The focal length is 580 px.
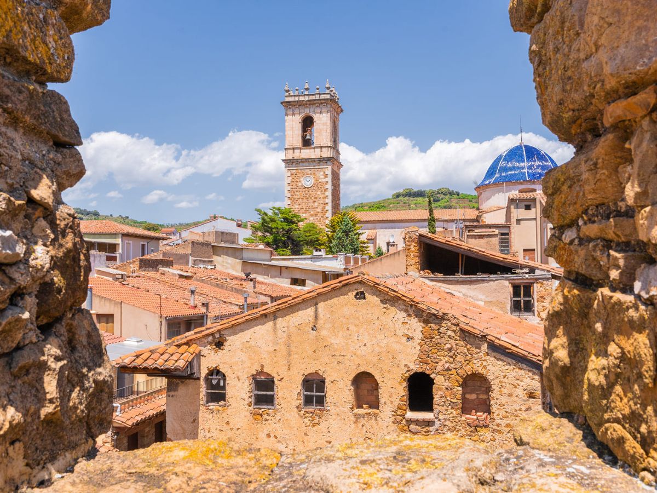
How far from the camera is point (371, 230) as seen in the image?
219 ft

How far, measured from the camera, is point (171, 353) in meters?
11.8

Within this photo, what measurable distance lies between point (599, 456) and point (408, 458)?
3.39 ft

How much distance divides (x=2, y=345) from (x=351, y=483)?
193 cm

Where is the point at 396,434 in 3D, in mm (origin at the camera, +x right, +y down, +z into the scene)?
(1348, 3749, 11617)

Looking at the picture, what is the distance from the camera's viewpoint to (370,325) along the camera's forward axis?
39.0 ft

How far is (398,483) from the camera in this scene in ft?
10.1

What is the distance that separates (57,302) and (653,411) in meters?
3.20

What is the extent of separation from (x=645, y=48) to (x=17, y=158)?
3193mm

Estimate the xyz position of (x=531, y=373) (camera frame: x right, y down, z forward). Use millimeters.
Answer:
(3815, 2377, 10930)

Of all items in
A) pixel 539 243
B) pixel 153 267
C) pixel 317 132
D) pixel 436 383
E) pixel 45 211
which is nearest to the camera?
pixel 45 211

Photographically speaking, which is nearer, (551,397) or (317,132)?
(551,397)

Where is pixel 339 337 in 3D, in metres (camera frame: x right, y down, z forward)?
(0.23, 1.86, 11.97)

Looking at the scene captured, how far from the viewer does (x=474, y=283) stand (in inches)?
604

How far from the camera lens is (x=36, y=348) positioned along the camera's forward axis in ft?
10.5

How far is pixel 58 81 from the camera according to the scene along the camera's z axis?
3652 millimetres

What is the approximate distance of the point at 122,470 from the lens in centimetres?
347

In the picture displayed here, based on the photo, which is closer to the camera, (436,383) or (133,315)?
(436,383)

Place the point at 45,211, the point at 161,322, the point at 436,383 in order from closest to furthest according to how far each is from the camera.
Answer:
the point at 45,211 < the point at 436,383 < the point at 161,322

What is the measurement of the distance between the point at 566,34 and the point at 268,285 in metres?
29.9

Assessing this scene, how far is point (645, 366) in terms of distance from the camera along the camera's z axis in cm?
265

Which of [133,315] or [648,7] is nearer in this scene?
[648,7]

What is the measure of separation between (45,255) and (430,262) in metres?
15.2
